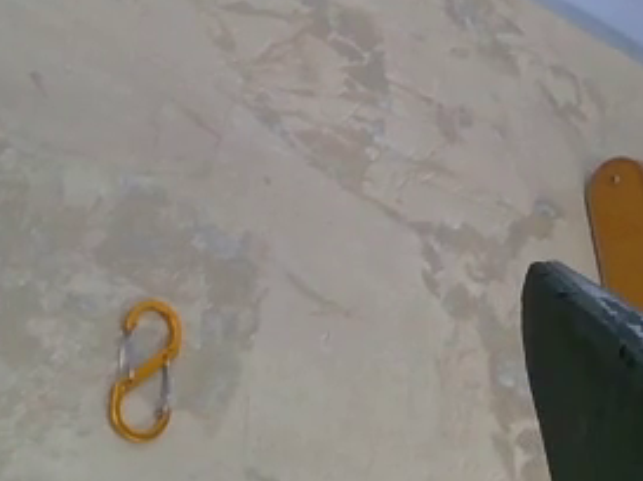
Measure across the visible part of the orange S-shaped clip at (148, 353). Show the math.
Real size: about 5.2 cm
Edges: (135, 442), (157, 299)
Size in pixels = sqrt((157 - 135)^2 + (442 - 299)^2) = 145 px
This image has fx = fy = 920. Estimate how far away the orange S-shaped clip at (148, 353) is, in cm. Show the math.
Distance = focal length * real size / size in pixels = 920 * 5.2 / 145 = 33.0 cm
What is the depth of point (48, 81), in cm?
36.2
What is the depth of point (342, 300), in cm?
39.8
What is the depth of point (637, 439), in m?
0.099
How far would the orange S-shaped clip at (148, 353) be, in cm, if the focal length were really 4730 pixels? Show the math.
Distance = focal length * real size / size in pixels = 4730 * 5.2 / 145 = 169.6 cm
